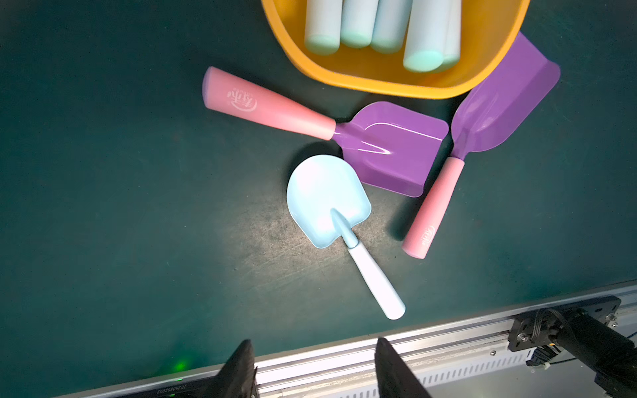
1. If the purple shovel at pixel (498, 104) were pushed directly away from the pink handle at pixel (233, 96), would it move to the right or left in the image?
right
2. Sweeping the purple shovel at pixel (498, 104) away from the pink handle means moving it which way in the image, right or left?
right
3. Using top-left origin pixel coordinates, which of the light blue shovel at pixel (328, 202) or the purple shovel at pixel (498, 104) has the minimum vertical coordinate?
the purple shovel
